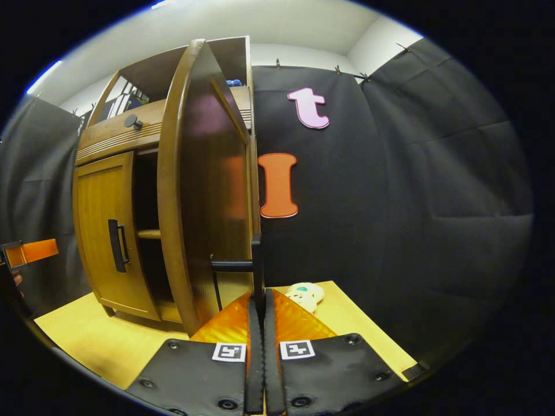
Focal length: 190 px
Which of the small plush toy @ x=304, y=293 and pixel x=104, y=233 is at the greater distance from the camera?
small plush toy @ x=304, y=293

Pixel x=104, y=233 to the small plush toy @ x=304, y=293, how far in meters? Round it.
0.69

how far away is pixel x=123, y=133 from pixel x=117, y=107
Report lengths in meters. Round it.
0.25

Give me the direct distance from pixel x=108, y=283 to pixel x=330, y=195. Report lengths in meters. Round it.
0.98

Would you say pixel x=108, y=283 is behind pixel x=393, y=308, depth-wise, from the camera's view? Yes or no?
No

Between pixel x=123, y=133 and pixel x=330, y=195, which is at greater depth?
pixel x=330, y=195

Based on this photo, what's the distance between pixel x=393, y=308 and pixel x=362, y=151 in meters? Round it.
1.02

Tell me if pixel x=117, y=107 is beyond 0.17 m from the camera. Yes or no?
Yes

